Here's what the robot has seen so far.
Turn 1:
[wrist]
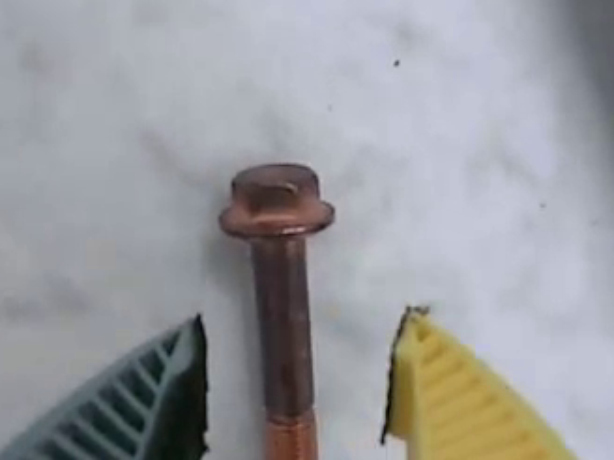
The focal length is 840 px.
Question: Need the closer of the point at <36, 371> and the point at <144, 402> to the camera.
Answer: point at <144, 402>

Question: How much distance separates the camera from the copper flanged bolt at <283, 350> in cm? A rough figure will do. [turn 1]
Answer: 15

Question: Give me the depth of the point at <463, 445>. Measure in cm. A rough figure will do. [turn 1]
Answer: 10

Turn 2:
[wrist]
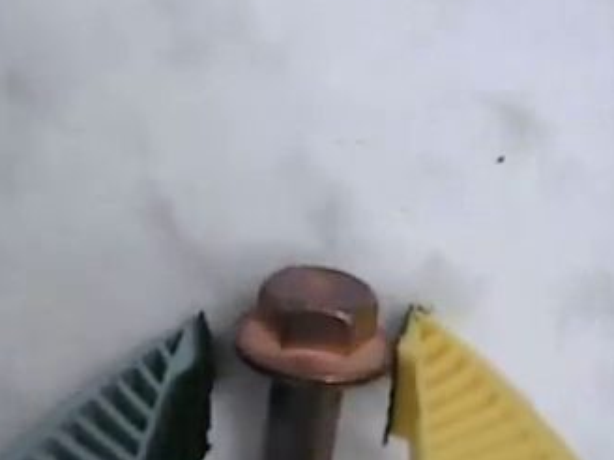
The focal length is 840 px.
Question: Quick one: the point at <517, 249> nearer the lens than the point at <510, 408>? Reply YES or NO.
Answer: NO

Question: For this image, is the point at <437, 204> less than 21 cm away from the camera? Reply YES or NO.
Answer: YES

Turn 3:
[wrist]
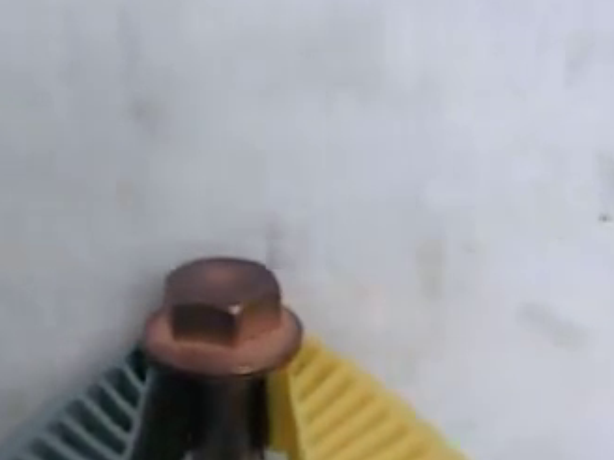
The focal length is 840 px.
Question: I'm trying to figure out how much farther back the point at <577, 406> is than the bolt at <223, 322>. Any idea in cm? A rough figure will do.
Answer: 3

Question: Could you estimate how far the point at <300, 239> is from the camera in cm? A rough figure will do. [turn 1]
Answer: 15

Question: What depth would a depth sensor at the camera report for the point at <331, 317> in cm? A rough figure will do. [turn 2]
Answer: 11

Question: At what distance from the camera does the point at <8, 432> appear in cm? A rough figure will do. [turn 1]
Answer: 16

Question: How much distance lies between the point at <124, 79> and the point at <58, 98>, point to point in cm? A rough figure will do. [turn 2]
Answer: 1

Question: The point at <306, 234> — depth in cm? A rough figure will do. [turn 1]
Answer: 15

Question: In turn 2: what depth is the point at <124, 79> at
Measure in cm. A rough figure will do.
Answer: 12

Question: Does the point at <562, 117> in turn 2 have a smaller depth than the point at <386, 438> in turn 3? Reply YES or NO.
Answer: NO

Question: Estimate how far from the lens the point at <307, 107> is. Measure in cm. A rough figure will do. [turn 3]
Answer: 12

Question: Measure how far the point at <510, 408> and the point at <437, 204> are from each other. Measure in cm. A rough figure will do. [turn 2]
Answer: 3

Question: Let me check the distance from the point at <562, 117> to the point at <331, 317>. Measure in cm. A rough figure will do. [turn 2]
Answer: 5

